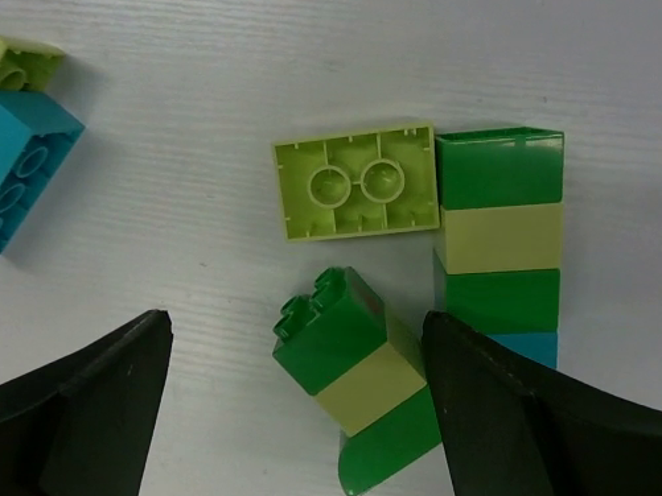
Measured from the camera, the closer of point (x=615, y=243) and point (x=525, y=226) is point (x=525, y=226).
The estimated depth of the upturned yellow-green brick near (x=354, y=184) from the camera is 15.9 centimeters.
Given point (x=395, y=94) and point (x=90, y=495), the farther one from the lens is point (x=395, y=94).
